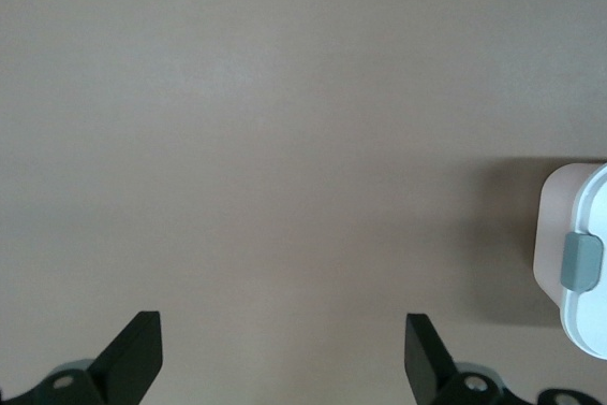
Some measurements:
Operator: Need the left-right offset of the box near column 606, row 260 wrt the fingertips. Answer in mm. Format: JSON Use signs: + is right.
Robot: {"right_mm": 339}
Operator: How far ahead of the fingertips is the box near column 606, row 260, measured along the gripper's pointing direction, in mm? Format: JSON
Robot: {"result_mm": 289}
